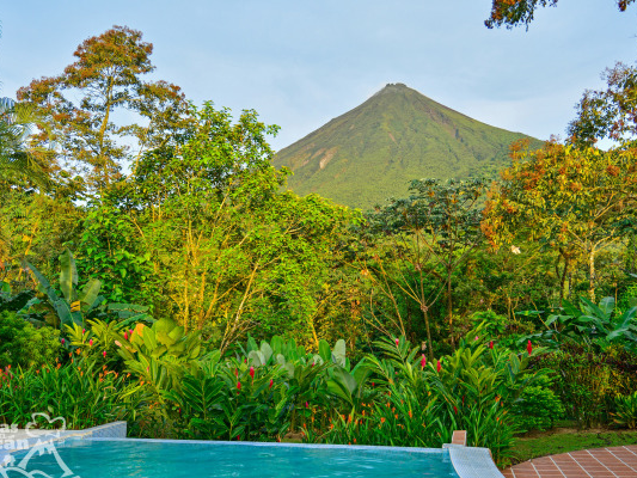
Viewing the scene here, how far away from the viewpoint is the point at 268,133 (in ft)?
43.2

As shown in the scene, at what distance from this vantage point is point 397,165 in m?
44.8

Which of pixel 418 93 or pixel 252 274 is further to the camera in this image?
pixel 418 93

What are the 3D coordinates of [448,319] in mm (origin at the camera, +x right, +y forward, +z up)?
(3271, 14350, -2023)

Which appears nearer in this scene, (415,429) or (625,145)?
(415,429)

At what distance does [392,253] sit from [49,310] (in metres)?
8.65

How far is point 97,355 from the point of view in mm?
8387

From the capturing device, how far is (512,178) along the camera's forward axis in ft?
44.4

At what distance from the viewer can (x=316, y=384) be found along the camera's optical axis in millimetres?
6490

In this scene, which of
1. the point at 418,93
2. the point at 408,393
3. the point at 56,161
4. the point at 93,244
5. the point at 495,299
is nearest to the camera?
the point at 408,393

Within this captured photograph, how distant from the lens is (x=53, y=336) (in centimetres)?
835

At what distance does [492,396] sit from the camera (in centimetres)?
570

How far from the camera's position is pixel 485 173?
601 inches

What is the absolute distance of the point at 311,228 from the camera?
548 inches

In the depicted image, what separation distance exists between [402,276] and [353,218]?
86.7 inches

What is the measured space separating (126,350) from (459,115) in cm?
5404

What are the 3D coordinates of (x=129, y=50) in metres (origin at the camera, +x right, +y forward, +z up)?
(-6.10, 18.66, 6.08)

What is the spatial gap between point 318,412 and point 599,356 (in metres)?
3.65

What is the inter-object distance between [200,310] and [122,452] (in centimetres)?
755

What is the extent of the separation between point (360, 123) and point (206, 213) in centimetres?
4628

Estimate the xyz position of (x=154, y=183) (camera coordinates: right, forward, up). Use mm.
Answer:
(-3760, 13264, 1278)

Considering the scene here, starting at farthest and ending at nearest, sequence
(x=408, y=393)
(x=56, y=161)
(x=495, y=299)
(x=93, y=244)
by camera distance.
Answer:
(x=56, y=161) → (x=495, y=299) → (x=93, y=244) → (x=408, y=393)

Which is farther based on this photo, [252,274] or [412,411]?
[252,274]
